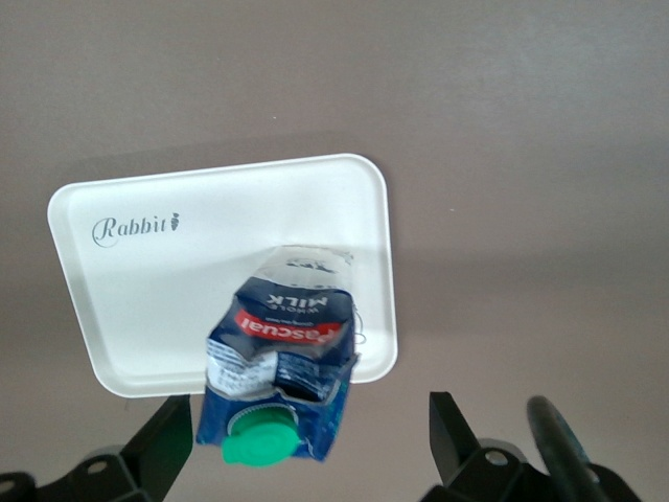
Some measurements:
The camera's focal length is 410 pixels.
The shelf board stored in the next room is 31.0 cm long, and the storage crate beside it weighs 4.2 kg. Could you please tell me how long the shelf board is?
The shelf board is 31.0 cm long.

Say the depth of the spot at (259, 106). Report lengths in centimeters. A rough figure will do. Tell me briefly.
Close to 34 cm.

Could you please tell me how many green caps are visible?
One green cap.

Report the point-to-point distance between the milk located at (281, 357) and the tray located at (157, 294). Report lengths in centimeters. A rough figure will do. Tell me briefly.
It's about 25 cm.

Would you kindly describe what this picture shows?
A blue and white milk package with a green cap rests partly on a white rectangular tray on a plain brownish-grey surface, with black gripper parts visible at the bottom edge.

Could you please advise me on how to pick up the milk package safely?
Grip it gently around the middle of its body, as squeezing too hard could crush it or make it leak.

